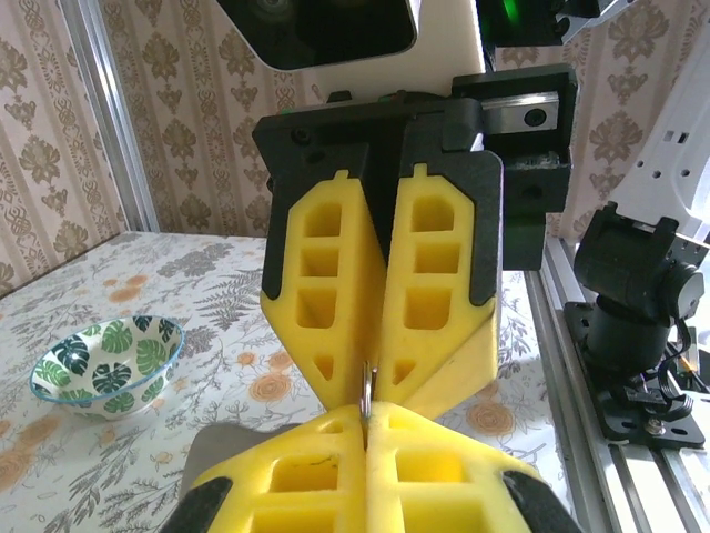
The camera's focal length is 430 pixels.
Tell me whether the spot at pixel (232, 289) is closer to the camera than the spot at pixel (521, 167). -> no
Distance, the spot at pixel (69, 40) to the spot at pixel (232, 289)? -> Close to 50.4 cm.
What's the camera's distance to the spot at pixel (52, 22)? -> Close to 66.4 cm.
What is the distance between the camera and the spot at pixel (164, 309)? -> 55.3 cm from the camera.
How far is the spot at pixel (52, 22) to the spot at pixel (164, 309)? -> Looks like 50.0 cm.
